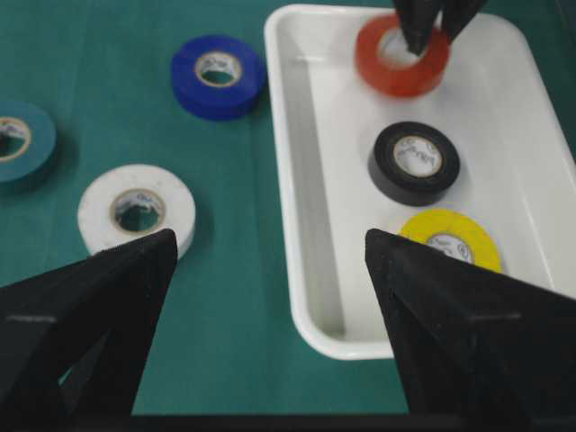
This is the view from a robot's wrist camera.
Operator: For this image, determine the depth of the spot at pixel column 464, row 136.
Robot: 48 cm
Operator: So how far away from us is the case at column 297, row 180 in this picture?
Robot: 42 cm
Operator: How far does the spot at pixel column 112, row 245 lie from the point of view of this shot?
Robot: 37 cm
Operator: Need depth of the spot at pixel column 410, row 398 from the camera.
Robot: 12 cm
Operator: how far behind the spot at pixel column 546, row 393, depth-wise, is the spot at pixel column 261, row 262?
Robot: 32 cm
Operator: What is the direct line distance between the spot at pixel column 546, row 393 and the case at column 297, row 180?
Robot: 34 cm
